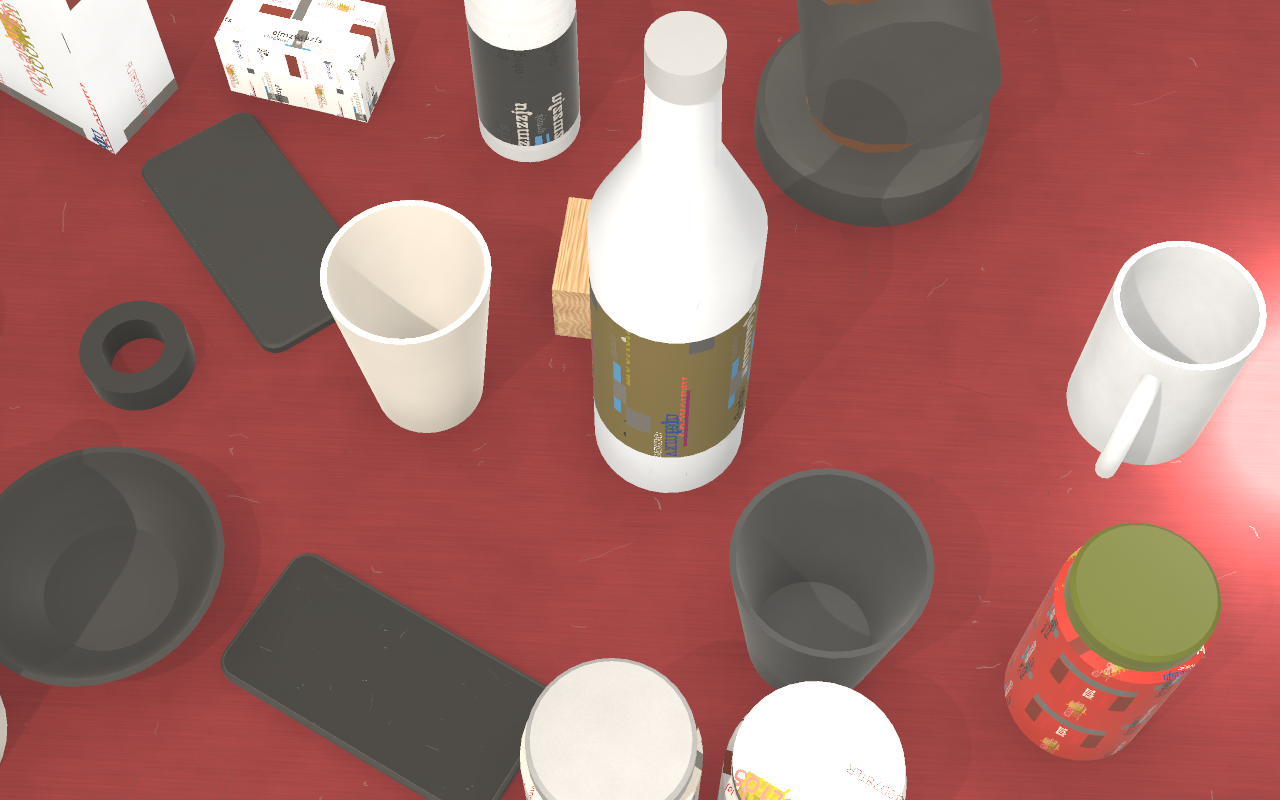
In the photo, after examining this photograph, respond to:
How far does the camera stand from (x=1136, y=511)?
0.869 meters

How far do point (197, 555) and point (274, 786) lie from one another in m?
0.120

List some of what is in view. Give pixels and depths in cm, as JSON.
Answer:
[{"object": "bowl", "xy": [103, 565], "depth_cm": 84.7}]

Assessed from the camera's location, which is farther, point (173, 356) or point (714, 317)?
point (173, 356)

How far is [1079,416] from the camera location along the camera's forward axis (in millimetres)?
882

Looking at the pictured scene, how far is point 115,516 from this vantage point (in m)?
0.856

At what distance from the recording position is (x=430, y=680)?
2.676 feet

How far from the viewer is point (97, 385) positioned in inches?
34.55

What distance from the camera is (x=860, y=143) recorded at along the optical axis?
92.5 cm

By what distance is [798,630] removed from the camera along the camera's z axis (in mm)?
833

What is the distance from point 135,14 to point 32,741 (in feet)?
1.258

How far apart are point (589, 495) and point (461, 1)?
0.333m

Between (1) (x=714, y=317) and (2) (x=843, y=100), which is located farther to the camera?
(2) (x=843, y=100)

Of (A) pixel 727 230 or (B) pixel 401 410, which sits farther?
(B) pixel 401 410

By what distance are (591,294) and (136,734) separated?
30.1 cm

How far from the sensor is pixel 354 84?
95.1 cm

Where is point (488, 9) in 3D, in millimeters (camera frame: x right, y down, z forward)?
(-76, -196, 868)

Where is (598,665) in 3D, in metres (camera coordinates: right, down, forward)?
(-0.016, 0.104, 0.678)
